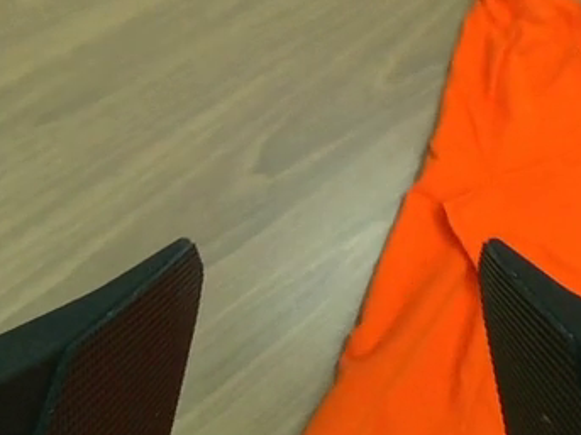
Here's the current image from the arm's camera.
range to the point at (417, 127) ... 0.421m
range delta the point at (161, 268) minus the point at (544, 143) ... -0.299m
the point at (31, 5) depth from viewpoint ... 0.410m
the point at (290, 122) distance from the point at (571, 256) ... 0.196m
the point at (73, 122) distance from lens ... 0.392m
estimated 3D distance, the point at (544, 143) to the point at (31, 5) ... 0.335m
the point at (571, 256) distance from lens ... 0.404m
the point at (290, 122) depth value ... 0.410m
